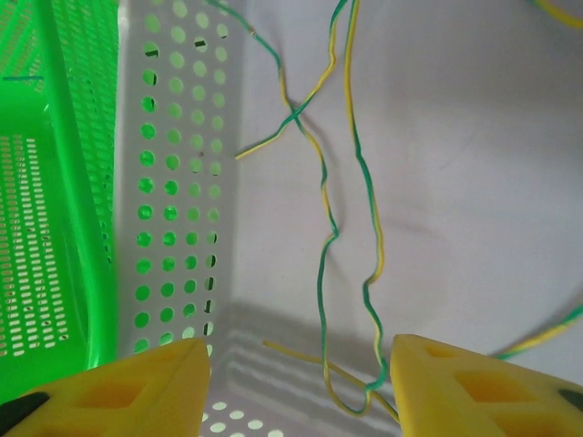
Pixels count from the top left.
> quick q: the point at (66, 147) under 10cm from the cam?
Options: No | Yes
No
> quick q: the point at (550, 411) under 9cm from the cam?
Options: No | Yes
Yes
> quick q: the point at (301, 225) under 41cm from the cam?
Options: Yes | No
Yes
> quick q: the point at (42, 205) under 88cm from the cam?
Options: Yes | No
Yes
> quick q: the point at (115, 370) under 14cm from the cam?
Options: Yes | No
Yes
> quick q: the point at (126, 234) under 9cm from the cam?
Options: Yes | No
No
